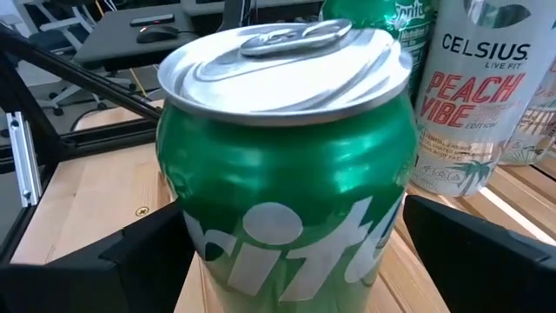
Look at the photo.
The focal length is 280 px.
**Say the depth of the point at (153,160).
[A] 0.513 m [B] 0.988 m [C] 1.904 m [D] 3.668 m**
A

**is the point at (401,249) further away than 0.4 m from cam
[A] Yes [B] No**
B

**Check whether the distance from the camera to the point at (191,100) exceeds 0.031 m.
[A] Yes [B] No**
A

